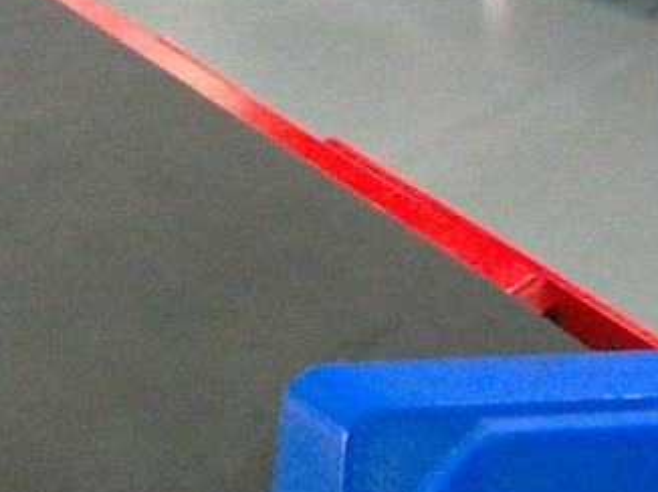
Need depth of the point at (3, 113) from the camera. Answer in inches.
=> Somewhere near 28.5 inches.
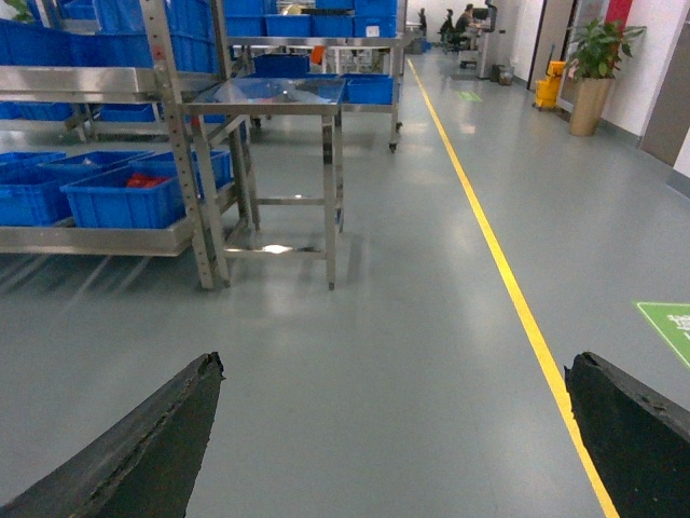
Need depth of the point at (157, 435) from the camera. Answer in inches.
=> Somewhere near 2.8 inches.
